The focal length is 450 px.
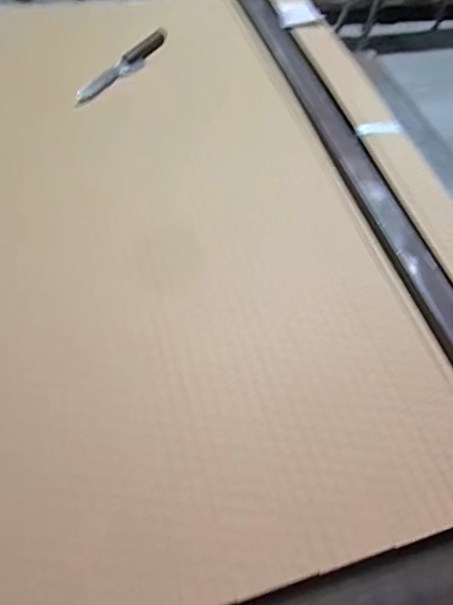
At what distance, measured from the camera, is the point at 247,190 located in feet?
2.10

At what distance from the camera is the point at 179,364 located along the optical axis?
1.549 feet

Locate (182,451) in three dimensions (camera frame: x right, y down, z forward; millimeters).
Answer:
(-41, 142, 426)

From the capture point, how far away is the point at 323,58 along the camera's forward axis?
0.82 meters

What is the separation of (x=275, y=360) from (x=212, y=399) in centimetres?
8.3

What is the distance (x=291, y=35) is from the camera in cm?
85.3

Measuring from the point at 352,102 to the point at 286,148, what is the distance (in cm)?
17.0

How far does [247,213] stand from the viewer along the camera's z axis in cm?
61.5

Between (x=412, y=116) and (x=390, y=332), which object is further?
(x=412, y=116)

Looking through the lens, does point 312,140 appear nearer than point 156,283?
No

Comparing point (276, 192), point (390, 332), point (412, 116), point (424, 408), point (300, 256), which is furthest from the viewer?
point (412, 116)

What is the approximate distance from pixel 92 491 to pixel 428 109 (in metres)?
2.56

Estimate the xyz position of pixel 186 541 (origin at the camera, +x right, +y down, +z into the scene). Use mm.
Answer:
(-34, 206, 385)

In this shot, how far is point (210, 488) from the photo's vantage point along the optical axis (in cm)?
40.8

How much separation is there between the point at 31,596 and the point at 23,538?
4.7 cm

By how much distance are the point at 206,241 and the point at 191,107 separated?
285mm

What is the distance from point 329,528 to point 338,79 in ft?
2.35

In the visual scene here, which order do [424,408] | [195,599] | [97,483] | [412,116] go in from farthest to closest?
[412,116] > [424,408] > [97,483] > [195,599]

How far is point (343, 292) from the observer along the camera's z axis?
54.0 centimetres

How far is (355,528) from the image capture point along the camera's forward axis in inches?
15.53

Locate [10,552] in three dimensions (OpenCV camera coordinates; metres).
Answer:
(-0.182, 0.212, 0.383)

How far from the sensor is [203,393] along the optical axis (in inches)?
17.91

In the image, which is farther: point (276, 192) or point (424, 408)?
point (276, 192)
